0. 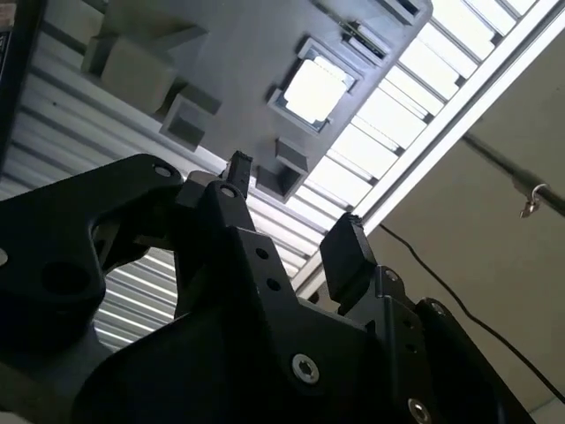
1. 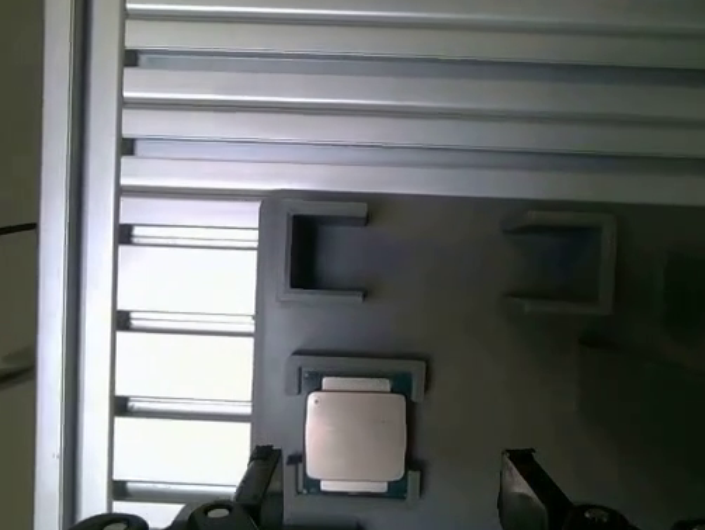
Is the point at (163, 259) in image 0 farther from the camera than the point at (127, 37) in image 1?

Yep.

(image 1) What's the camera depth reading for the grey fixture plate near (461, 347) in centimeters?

24.3

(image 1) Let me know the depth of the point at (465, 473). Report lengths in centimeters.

24.2

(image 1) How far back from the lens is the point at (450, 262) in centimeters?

24.4

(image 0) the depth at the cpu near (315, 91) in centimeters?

29.3

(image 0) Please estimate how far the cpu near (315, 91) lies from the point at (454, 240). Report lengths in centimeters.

130.3

